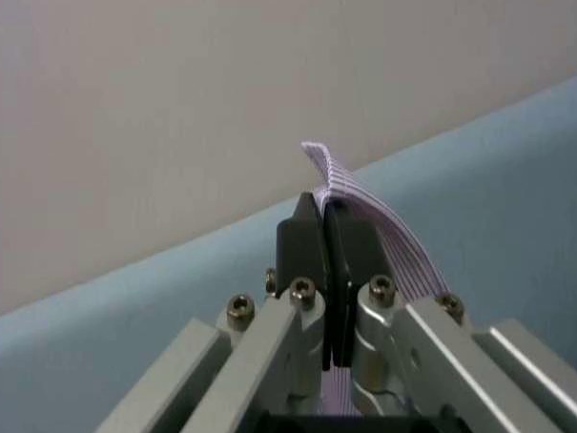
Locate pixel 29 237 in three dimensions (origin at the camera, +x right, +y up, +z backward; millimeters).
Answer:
(-625, -39, -740)

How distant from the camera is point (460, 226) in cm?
51.6

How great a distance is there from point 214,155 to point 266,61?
0.185 meters

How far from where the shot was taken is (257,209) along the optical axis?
2.269 ft

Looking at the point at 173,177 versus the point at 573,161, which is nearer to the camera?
the point at 573,161

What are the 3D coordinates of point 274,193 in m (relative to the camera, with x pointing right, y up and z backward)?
(-0.032, 0.038, -0.679)

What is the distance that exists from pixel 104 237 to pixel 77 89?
0.826ft

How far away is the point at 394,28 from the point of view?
593 mm

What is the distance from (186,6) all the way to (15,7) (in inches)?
13.72

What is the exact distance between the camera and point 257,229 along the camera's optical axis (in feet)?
1.922

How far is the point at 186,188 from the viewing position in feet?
2.257

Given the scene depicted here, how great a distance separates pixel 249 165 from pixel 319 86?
191 mm

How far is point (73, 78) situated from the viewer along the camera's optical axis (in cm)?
64.8

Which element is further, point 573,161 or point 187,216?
point 187,216

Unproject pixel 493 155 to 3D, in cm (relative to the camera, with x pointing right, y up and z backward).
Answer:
(33.4, 7.4, -50.0)

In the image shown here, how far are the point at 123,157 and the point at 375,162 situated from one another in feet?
1.775

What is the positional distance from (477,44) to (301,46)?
33.8 centimetres

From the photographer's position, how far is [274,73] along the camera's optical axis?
0.626 metres

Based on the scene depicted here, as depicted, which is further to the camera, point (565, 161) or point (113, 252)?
point (113, 252)

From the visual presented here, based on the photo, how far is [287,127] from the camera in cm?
64.6

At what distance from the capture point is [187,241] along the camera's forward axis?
2.373 ft
